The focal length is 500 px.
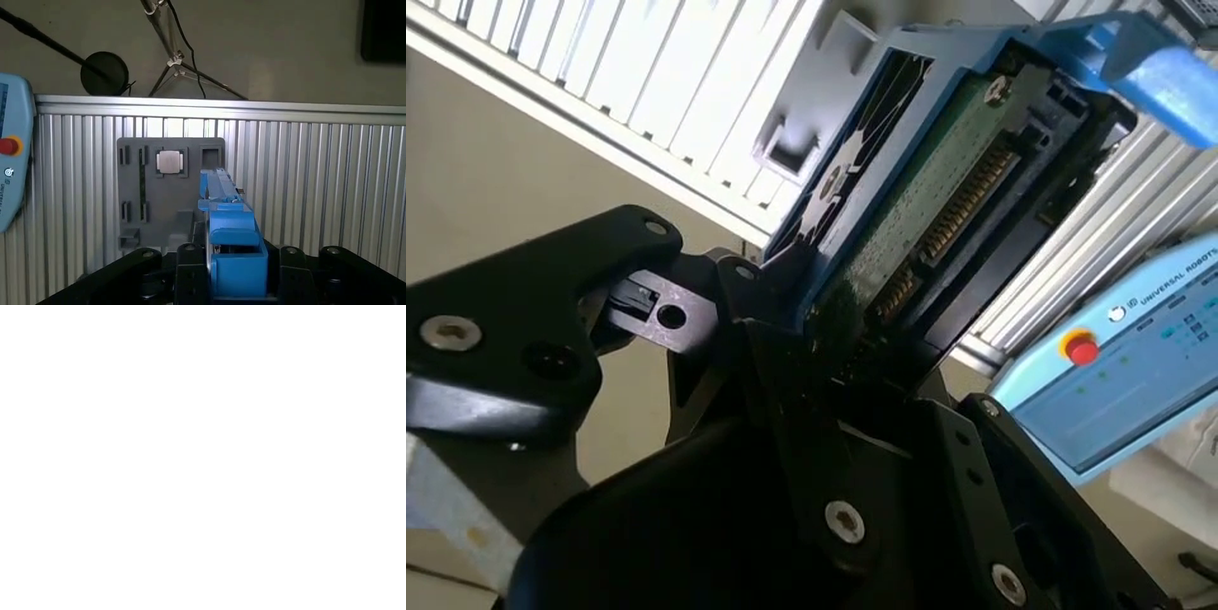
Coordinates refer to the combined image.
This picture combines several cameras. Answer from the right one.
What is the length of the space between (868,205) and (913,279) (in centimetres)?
2.8

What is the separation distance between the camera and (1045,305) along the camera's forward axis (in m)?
0.542

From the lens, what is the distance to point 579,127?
44.5 cm

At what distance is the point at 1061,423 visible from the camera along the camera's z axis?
58.3cm

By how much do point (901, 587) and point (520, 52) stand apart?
1.624 feet

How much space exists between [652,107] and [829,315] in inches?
15.23

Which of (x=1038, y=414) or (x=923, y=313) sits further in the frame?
(x=1038, y=414)

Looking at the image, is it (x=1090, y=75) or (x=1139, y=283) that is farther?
(x=1139, y=283)

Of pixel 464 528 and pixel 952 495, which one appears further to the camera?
pixel 952 495

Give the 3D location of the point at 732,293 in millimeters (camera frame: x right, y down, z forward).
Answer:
(-17, -2, 110)

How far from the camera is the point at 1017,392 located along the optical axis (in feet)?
1.817

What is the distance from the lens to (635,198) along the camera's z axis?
4.315 ft

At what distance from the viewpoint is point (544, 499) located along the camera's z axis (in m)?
0.062

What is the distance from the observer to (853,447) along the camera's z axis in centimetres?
9.3

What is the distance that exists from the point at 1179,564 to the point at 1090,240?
2568mm

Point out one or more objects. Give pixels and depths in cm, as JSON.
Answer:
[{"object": "disk", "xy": [939, 192], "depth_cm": 10.3}]

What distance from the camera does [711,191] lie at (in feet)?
1.555

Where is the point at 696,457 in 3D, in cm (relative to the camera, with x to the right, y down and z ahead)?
(-1.7, 2.3, 7.5)
